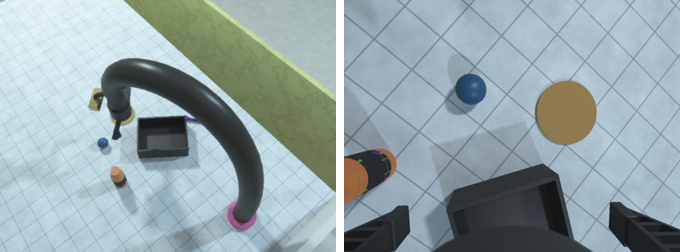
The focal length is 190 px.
Seen from the camera, the bin at (512, 207) lies at a depth of 278 mm.
Between the bottle at (366, 171) and the coaster at (566, 112), the one closer to the camera is the bottle.
The photo places the ball at (470, 89) at a depth of 229 mm.
Depth comparison of the spot at (439, 225) and the spot at (654, 118): the farther is the spot at (654, 118).
Between the bottle at (366, 171) and the ball at (470, 89), the distance is 137 mm.
From where the picture was taken, the spot at (598, 58) is about 295 mm away.
